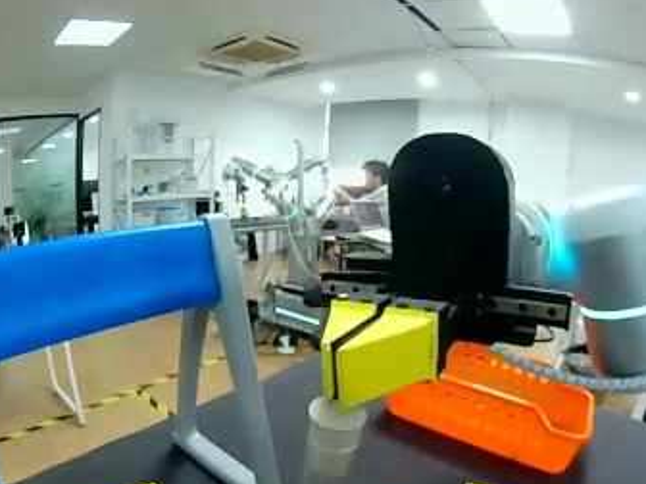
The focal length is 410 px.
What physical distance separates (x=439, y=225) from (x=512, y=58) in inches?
158.71

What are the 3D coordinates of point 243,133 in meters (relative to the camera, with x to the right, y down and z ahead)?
(-1.111, -1.603, 5.688)

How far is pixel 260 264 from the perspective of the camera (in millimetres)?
5326

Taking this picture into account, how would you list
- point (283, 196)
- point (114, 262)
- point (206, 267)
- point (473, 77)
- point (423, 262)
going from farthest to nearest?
point (473, 77) > point (283, 196) > point (206, 267) > point (114, 262) > point (423, 262)

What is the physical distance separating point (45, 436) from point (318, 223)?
2.43 metres

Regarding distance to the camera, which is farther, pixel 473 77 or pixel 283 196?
pixel 473 77

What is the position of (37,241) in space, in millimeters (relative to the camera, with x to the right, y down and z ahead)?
(-3941, -252, 4722)

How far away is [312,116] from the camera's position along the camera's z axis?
672.1 cm

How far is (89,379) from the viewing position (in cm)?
201.5

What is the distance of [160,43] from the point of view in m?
3.55

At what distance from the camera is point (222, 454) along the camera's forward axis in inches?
15.22

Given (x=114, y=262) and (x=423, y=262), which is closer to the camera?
(x=423, y=262)

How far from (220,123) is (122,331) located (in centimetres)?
345.9

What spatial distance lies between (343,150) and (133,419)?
554.5cm

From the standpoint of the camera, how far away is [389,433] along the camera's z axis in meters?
0.47

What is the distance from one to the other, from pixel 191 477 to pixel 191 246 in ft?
0.82

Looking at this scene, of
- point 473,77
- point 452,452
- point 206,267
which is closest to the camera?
point 206,267

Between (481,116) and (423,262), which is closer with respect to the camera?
(423,262)

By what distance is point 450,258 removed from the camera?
20.4cm

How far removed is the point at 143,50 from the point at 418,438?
4.47 metres

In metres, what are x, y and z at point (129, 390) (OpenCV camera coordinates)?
(-1.052, 0.763, 1.920)

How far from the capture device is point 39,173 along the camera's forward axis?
15.358ft

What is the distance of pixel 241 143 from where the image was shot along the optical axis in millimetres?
5673
